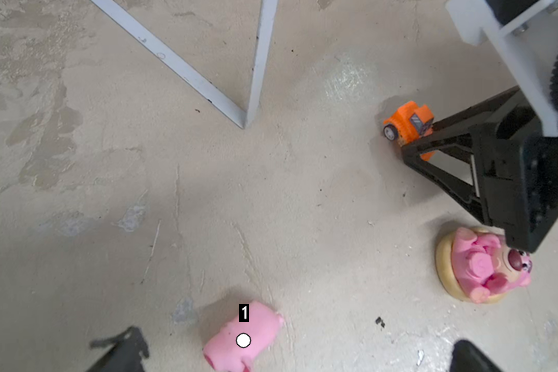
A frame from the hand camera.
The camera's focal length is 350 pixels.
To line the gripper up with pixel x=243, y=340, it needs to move 3.0 centimetres left.
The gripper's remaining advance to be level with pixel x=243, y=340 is 7.8 centimetres.
